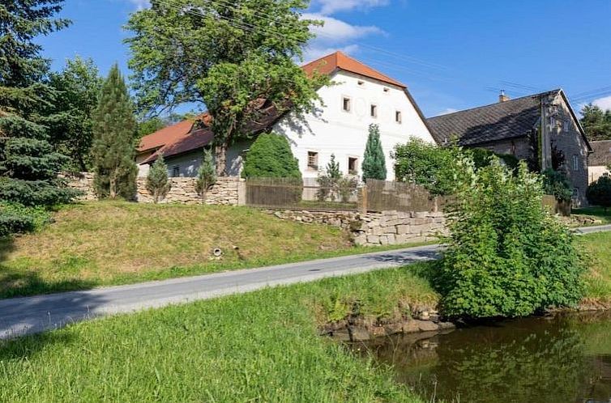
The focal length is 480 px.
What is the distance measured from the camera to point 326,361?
17.0ft

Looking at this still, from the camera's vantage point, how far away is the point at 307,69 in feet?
102

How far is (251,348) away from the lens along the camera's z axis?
518cm

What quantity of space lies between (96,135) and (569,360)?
18.8m

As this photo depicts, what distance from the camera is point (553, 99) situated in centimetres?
3547

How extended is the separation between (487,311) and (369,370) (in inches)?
179

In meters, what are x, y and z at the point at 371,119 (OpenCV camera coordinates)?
(4.00, -4.98, 28.94)

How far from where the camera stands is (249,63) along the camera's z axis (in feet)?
72.9

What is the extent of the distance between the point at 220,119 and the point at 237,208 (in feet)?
22.4

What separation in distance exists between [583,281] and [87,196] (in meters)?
18.0

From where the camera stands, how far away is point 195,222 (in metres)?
16.7

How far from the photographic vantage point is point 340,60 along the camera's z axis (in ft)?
93.9

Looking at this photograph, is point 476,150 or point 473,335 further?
point 476,150

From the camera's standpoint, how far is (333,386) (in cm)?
454

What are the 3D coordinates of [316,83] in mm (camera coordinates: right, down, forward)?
(562, -6058, 24531)

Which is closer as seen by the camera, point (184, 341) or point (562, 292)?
point (184, 341)

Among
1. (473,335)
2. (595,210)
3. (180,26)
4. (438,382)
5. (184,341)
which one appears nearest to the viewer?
(184,341)

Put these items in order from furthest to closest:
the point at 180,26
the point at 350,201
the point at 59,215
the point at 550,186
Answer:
1. the point at 550,186
2. the point at 180,26
3. the point at 350,201
4. the point at 59,215

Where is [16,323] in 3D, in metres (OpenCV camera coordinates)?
(-4.12, 1.74, 6.82)

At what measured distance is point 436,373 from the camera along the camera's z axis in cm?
696

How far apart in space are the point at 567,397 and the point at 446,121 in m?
40.6

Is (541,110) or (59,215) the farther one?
(541,110)

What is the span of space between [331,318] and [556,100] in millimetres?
36458
